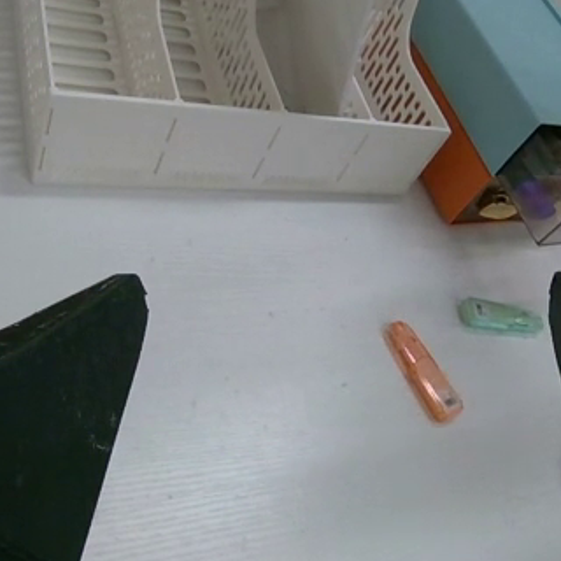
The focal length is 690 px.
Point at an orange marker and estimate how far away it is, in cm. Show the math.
Location: (425, 377)
Endpoints: (390, 325), (453, 420)
Size in the image = √((453 - 390)² + (420 - 325)²) = 114 px
Physical size ≈ 8.5 cm
Depth = focal length · physical size / size in the image = 690 · 8.5 / 114 = 51.4 cm
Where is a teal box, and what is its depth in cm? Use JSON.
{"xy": [511, 62], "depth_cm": 59.8}
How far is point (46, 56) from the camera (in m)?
0.435
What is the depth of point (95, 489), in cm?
12.5
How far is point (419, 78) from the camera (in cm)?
62.8
